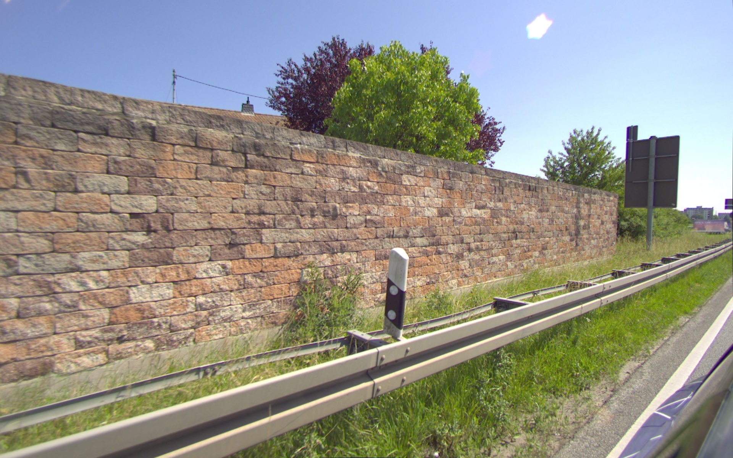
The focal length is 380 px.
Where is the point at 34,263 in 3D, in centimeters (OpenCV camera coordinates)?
(-243, 28, 281)

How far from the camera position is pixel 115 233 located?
10.3 ft

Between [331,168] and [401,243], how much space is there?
1645 millimetres

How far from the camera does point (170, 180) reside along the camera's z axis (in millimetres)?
3417

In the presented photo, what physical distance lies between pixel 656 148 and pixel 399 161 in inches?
634

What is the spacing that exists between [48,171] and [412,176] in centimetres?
429

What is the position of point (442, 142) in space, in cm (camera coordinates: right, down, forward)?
(162, -158, 758)

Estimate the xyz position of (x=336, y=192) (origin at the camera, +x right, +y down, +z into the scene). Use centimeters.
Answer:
(-31, -39, 475)

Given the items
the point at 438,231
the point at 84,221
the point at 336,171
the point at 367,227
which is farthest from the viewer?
the point at 438,231

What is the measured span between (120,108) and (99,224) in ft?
3.07

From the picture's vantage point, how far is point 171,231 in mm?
3443

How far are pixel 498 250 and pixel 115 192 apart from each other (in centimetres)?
666

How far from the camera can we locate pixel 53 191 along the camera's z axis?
9.38 feet

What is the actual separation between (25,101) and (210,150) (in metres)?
1.35

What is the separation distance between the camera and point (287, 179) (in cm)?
427

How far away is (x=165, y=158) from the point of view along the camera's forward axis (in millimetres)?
3384

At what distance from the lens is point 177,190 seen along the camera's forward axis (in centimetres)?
347

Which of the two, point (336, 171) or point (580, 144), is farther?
point (580, 144)

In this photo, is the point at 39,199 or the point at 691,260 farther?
the point at 691,260

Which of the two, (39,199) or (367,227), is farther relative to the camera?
(367,227)

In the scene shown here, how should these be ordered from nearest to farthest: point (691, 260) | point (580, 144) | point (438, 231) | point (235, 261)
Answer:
point (235, 261), point (438, 231), point (691, 260), point (580, 144)

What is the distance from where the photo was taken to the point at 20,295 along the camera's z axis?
276 cm

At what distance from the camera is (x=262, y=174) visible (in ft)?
13.3
